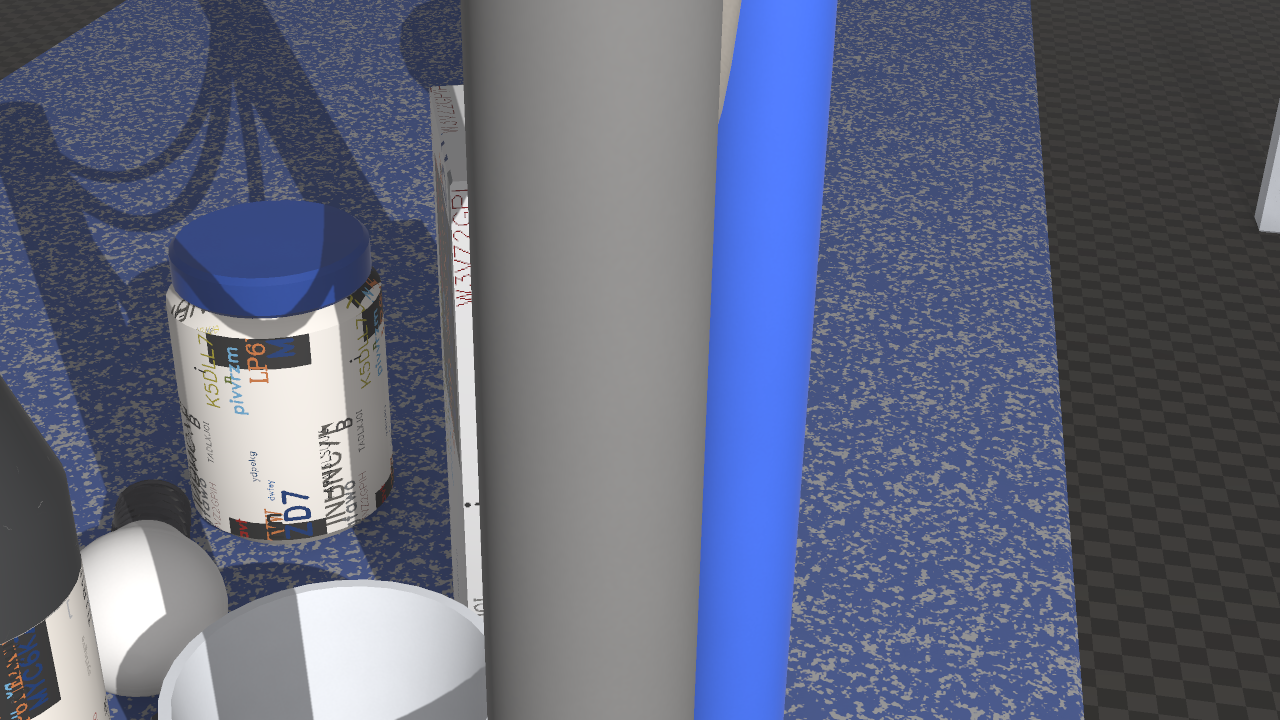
Q: Tell me if the jar located at (x=281, y=369) is wider than 6in.
A: no
Q: For this image, determine the depth of the bulb located at (x=149, y=588).
A: 19.6in
Q: If I drew a straight line from the bulb located at (x=149, y=588) to the jar located at (x=281, y=369), how long would it be?
A: 3.6in
